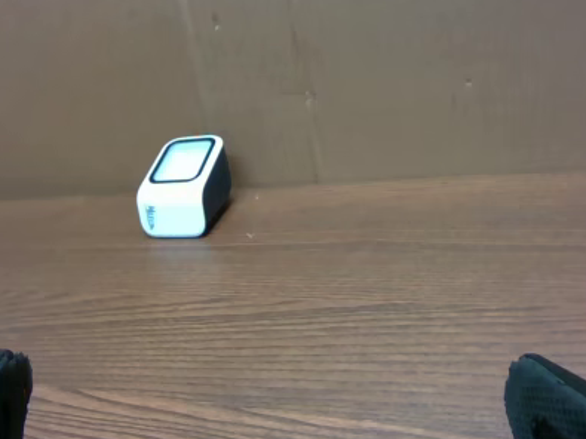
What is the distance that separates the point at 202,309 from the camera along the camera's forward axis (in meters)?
0.44

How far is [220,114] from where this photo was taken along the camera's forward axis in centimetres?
65.0

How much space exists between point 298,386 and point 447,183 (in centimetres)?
34.6

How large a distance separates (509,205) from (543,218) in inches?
1.64

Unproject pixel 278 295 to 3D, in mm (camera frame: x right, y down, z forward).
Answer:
(-14, 69, 441)

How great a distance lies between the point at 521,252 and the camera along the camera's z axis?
0.43m

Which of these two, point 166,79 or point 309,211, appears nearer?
point 309,211

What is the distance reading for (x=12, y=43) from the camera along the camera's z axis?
69.1cm

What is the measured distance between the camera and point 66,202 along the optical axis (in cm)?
76.2

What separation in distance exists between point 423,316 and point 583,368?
0.360 ft

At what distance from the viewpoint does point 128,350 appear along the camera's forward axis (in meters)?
0.41

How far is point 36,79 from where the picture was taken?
2.323 feet

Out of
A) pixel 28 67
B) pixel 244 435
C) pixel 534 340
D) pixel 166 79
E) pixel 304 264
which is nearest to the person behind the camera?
pixel 244 435

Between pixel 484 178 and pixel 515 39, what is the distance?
16.0cm

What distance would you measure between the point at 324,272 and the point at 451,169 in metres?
0.24

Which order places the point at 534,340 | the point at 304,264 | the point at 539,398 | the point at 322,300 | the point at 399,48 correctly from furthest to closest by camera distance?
1. the point at 399,48
2. the point at 304,264
3. the point at 322,300
4. the point at 534,340
5. the point at 539,398

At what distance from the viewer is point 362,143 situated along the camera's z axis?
0.61 m

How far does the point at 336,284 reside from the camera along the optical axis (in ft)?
1.45

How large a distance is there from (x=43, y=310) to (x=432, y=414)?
0.39 meters

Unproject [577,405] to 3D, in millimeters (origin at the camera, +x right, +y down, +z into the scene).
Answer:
(44, 29, 76)

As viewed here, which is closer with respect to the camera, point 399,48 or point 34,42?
point 399,48

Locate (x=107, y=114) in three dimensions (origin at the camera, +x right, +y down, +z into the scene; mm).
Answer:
(-276, -156, 702)

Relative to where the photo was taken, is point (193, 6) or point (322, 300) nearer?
point (322, 300)
